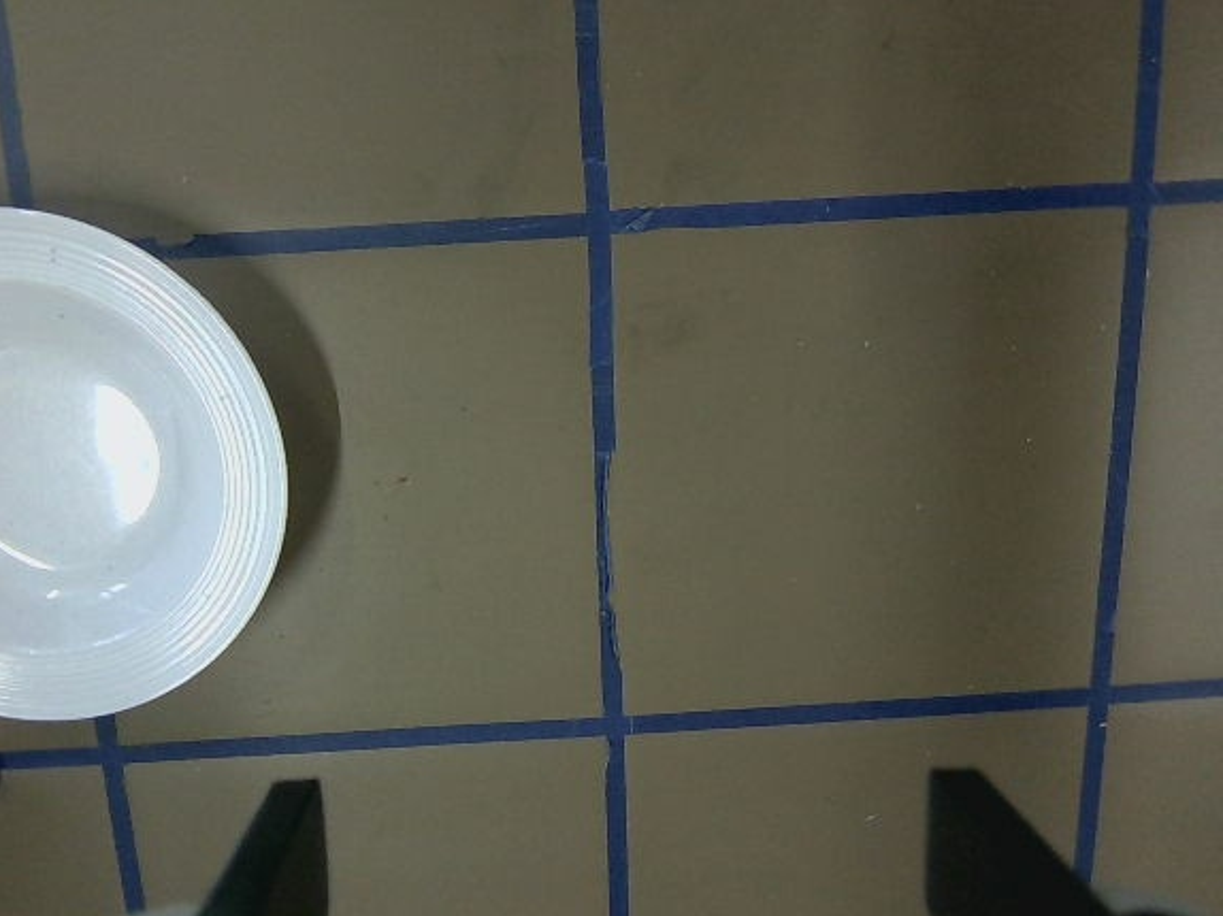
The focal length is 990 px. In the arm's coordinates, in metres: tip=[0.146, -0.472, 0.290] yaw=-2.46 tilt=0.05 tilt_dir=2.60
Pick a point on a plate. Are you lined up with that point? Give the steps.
Plate: pixel (75, 459)
Where the gripper would land: (561, 463)
Error right in the image ≈ -0.217 m
Error up in the image ≈ 0.009 m
Image right, in the arm's axes = (cos(yaw), sin(yaw)) = (cos(-2.46), sin(-2.46)) = (-0.777, -0.630)
Image up, in the arm's axes = (-sin(yaw), cos(yaw)) = (0.630, -0.777)
Move = error right × image right + error up × image up = -0.217 × (-0.777, -0.630) + 0.009 × (0.630, -0.777) = (0.174, 0.130) m
Target = tip + move = (0.146, -0.472) + (0.174, 0.130) = (0.320, -0.342) m
Length of the move = √(0.174² + 0.130²) = 0.217 m
Lined up (within 0.02 m)? 0.217 ≥ 0.02, so no
